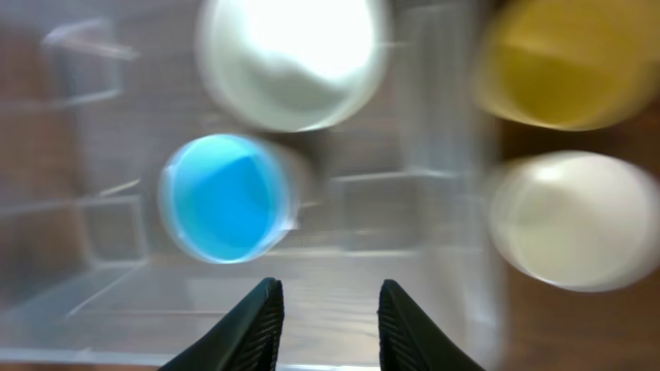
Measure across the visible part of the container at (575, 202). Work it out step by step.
Real span ≈ 7.8 cm
Edge pixels: (574, 152), (574, 290)
Span in pixels = 290 - 152 = 138 px
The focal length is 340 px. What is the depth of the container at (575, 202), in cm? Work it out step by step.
Depth = focal length · real span / span in pixels = 340 · 7.8 / 138 = 19.2 cm
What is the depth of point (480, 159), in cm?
26.6
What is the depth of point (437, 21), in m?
0.26
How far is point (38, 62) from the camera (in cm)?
33.8
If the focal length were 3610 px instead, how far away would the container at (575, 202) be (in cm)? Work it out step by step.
Depth = focal length · real span / span in pixels = 3610 · 7.8 / 138 = 204.0 cm
